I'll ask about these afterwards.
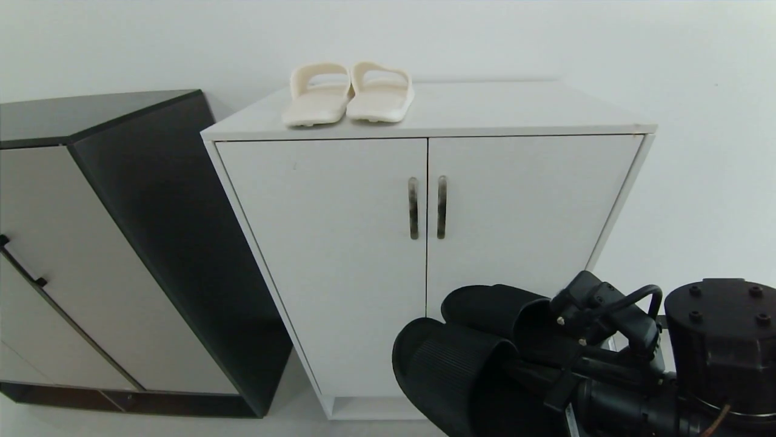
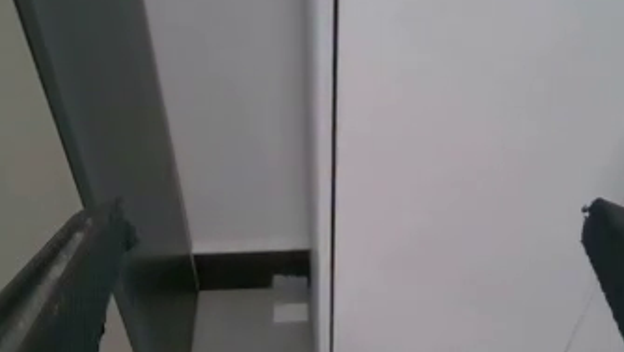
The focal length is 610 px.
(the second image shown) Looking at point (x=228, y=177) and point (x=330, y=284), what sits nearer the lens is point (x=330, y=284).
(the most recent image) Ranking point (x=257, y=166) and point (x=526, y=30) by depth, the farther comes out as point (x=257, y=166).
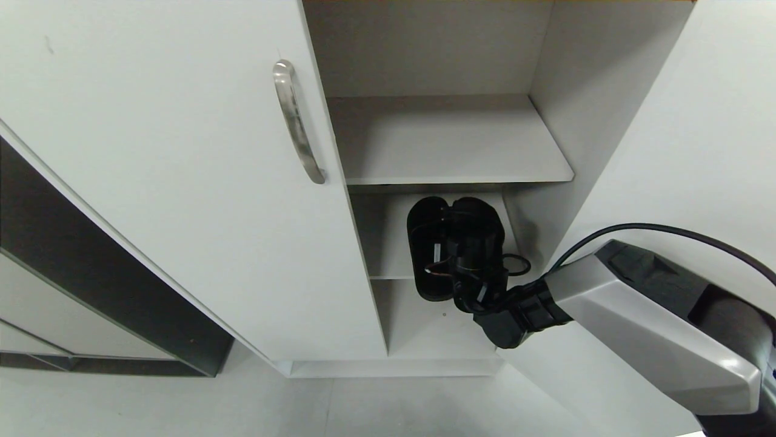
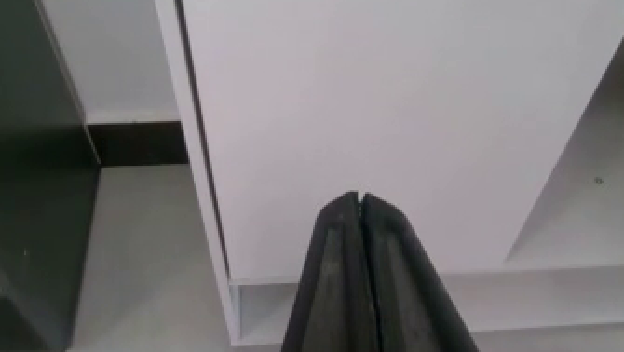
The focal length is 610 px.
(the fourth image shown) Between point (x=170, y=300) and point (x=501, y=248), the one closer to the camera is point (x=501, y=248).
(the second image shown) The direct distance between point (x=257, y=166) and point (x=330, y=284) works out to 0.271 meters.
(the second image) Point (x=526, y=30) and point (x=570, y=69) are 0.047 meters apart.
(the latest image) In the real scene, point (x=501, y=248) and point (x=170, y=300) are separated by 0.342 meters, point to point.
